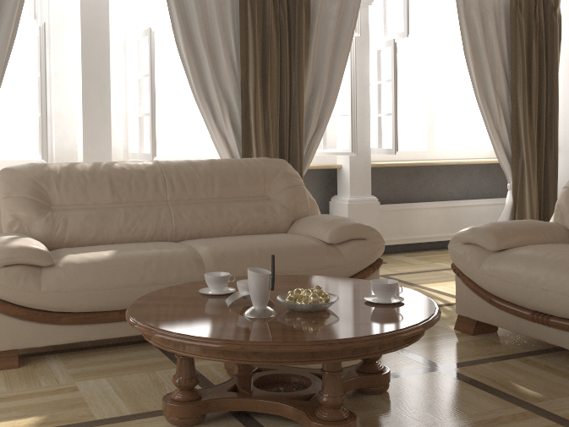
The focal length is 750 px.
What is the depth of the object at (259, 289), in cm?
263.8
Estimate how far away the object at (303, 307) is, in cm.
272.2
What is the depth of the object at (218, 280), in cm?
303.2
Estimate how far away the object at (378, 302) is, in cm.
282.1
